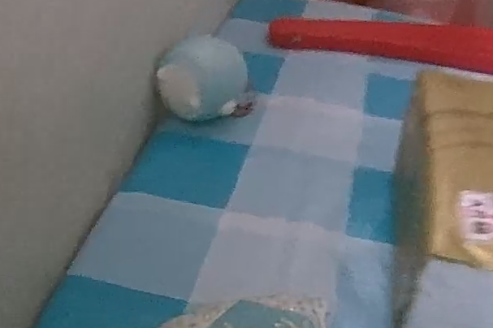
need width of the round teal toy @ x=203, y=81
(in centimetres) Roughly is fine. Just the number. 5
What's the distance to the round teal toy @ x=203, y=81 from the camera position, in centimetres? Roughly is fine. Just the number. 31
